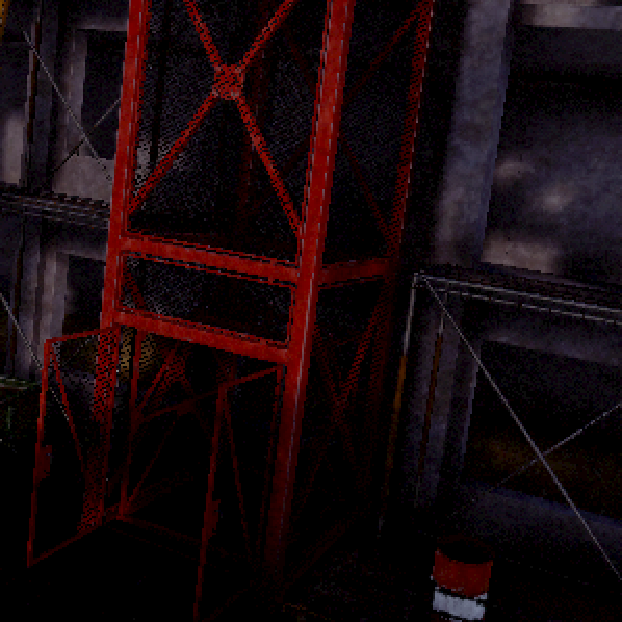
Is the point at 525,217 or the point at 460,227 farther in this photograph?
the point at 525,217

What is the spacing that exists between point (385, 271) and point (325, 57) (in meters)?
3.25

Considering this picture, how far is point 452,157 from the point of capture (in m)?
9.15

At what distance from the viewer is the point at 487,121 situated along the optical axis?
885 centimetres

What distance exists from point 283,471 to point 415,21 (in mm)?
6238

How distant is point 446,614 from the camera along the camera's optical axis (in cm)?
390

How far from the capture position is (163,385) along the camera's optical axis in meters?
9.76

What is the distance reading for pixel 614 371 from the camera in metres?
12.3

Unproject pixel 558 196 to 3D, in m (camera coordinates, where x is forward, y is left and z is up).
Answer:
(12.36, -4.90, 2.27)

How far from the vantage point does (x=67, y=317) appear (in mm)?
18293

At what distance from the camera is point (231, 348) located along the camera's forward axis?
25.5 ft

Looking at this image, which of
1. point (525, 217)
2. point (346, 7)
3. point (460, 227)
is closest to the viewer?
point (346, 7)

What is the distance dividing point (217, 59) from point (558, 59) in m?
5.99

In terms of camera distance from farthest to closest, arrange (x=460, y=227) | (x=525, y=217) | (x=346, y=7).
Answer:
(x=525, y=217) → (x=460, y=227) → (x=346, y=7)

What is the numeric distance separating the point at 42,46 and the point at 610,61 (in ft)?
32.4

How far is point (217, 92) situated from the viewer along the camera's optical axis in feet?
24.7

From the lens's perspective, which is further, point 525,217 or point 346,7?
point 525,217

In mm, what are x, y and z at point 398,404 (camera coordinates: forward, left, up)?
(8147, -1124, -1115)

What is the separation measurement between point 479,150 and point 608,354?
3.33 metres

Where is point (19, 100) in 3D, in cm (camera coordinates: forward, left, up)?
(1859, 748, 564)

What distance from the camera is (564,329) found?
8.84 metres

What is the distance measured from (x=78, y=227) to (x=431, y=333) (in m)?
6.92
